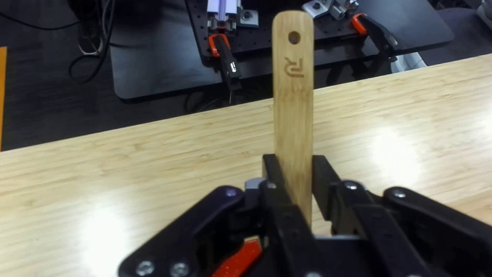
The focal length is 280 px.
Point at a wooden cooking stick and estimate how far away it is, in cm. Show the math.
Pixel: (293, 33)
Endpoints: (274, 118), (312, 117)
Size in the image = √((312 - 274)² + (118 - 117)²) = 38 px
Actual size ≈ 2.2 cm
Depth = focal length × actual size / size in the image = 280 × 2.2 / 38 = 16.2 cm
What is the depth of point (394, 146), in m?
0.29
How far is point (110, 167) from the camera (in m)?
0.26
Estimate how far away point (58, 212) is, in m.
0.24
